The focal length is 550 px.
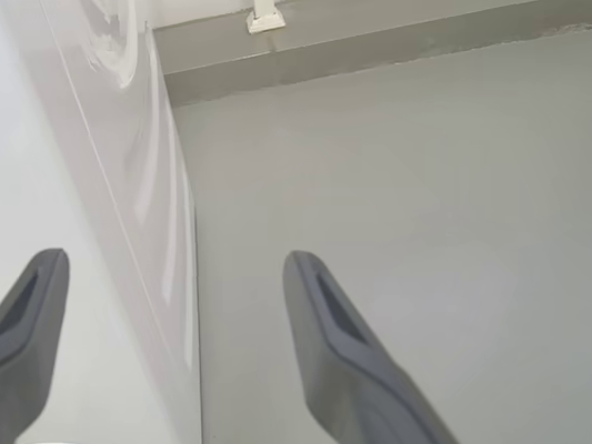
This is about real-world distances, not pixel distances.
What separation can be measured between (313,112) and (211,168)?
216 mm

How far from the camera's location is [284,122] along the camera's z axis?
3.215ft

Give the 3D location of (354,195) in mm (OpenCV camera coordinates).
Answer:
(76, -37, 802)

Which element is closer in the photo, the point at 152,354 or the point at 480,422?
the point at 152,354

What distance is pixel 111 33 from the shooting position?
1.307 feet

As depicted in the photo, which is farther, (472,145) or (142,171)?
(472,145)

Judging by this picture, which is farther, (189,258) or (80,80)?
(189,258)

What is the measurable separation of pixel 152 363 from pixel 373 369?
304 millimetres

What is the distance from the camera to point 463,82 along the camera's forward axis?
1012mm

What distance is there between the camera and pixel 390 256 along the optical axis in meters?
0.701

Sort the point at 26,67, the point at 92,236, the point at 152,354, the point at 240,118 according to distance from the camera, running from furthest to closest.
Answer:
the point at 240,118
the point at 152,354
the point at 92,236
the point at 26,67

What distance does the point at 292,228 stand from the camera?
2.488 ft

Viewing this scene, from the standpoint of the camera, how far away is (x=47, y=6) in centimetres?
25.0

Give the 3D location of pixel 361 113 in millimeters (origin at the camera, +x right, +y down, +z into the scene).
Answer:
(104, -184, 973)

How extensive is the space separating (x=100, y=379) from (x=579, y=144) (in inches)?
28.78

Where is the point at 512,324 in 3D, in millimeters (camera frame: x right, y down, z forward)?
(211, 103, 616)

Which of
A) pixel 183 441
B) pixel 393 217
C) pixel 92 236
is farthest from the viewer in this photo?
pixel 393 217

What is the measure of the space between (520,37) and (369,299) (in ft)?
2.253

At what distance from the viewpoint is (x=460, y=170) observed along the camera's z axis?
822mm

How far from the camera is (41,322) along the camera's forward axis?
81 millimetres

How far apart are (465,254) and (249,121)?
0.469 m

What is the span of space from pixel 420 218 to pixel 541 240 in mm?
132

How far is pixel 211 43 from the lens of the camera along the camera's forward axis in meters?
1.075
